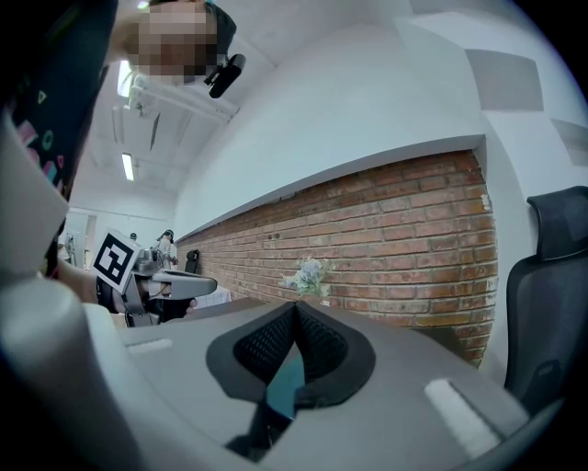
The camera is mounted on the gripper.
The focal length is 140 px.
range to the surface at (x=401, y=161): 18.1 in.
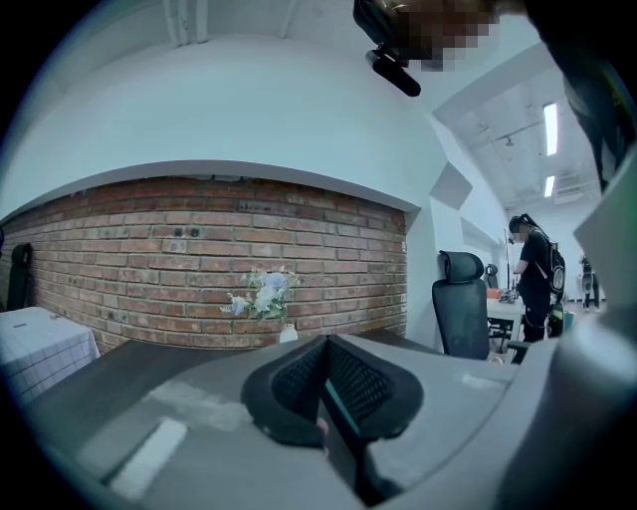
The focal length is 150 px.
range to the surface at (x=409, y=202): 27.0 in.
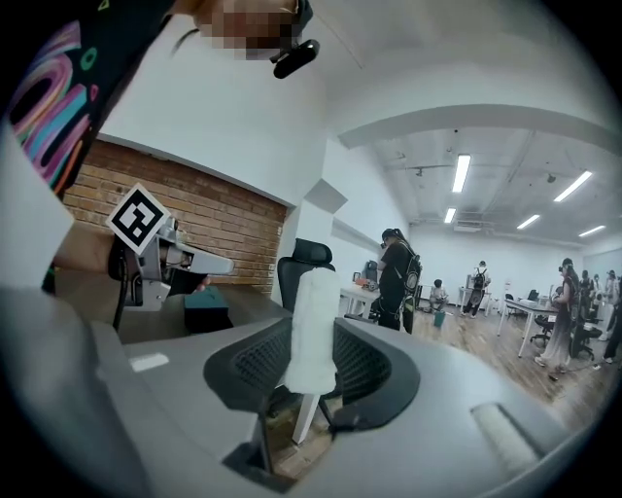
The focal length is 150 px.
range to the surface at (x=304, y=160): 44.2 in.
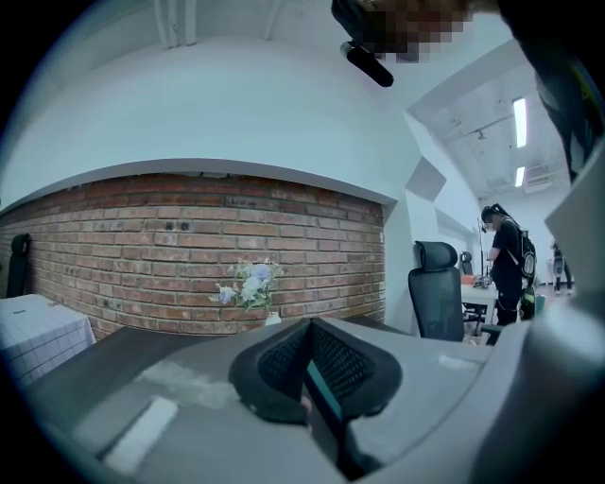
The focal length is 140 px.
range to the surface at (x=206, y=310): 18.5 in.
